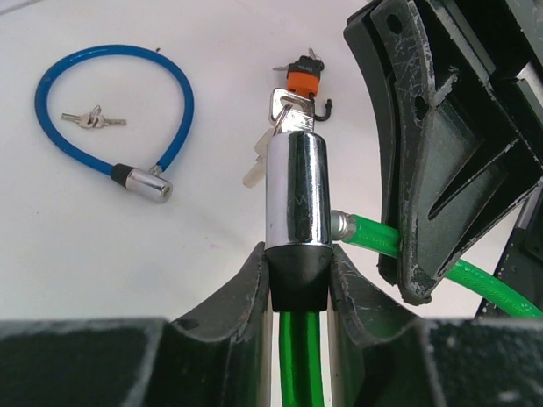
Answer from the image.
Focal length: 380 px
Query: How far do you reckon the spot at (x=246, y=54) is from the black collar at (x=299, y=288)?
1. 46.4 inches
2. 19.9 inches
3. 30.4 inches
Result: 2. 19.9 inches
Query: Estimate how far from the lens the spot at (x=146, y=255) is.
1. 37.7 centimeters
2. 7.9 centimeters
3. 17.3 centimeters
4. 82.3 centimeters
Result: 1. 37.7 centimeters
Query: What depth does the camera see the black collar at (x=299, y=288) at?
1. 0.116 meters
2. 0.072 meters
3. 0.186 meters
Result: 1. 0.116 meters
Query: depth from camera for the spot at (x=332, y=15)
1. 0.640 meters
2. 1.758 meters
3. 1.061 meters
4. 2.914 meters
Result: 1. 0.640 meters
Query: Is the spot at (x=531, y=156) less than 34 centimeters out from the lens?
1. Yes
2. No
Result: 1. Yes
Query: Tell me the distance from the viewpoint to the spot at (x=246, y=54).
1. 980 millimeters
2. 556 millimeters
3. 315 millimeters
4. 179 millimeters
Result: 2. 556 millimeters
